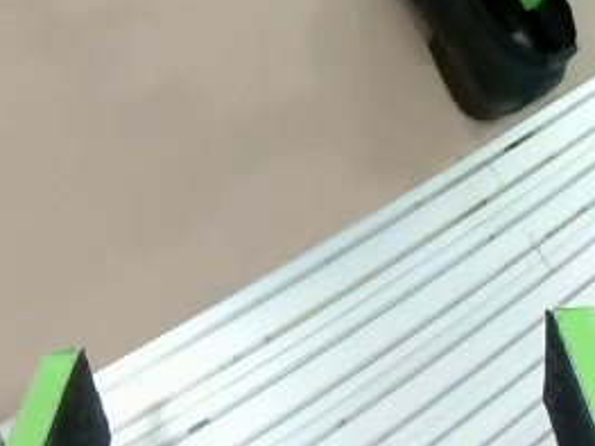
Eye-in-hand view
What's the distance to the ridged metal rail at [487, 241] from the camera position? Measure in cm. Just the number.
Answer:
73.3
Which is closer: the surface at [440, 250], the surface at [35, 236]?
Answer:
surface at [35, 236]
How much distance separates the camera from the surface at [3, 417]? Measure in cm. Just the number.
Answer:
46.8
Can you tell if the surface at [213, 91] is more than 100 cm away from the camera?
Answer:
nope
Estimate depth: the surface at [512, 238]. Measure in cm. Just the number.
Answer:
73.9
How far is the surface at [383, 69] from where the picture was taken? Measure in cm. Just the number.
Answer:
57.8
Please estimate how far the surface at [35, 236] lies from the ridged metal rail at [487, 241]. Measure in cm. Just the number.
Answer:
41.2
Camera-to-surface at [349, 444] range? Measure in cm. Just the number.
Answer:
66.6
